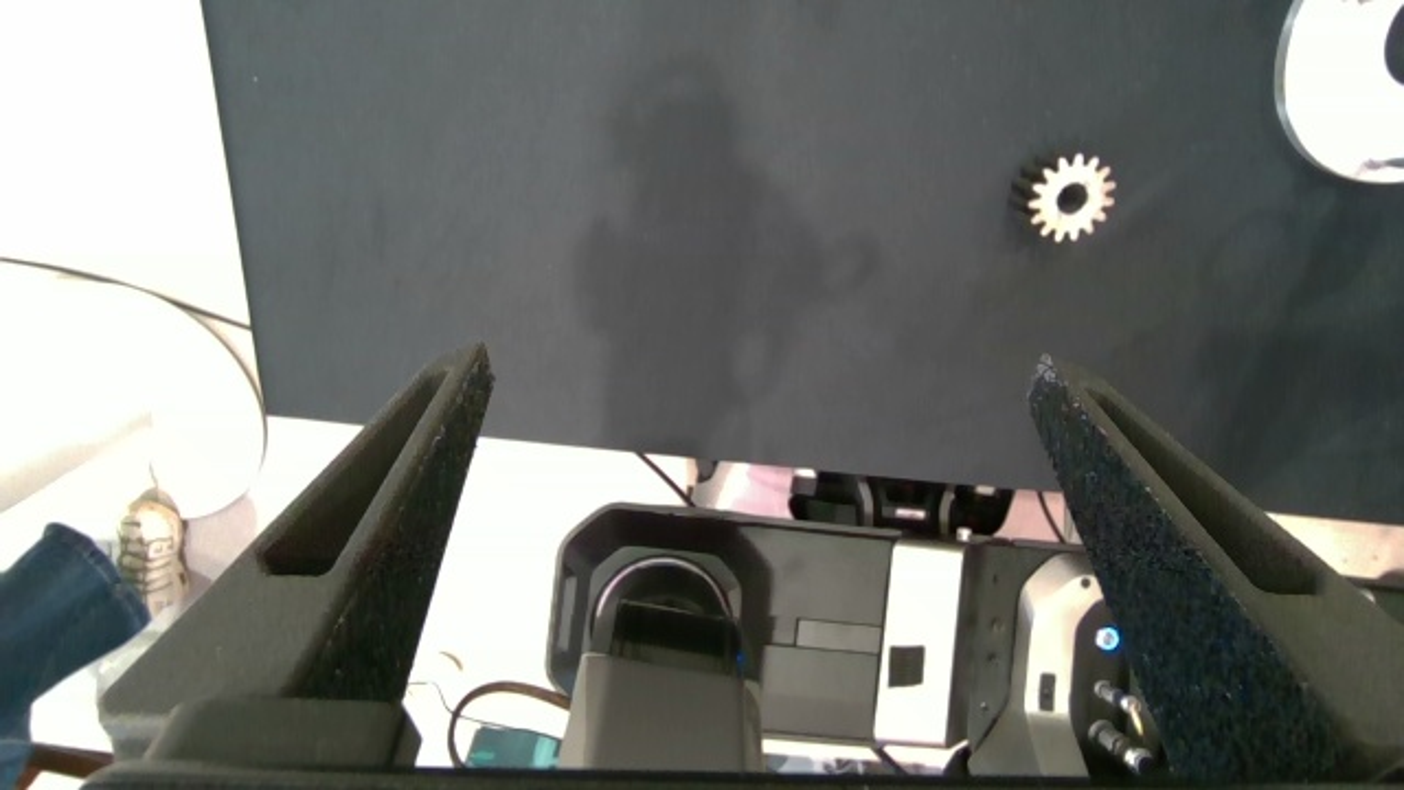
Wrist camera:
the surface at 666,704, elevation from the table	0.14 meters
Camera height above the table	0.38 meters
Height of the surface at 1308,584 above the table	0.32 meters
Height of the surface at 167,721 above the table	0.34 meters
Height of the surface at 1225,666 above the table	0.32 meters
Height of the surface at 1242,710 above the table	0.32 meters
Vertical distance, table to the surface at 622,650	0.11 meters
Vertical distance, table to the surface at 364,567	0.32 meters
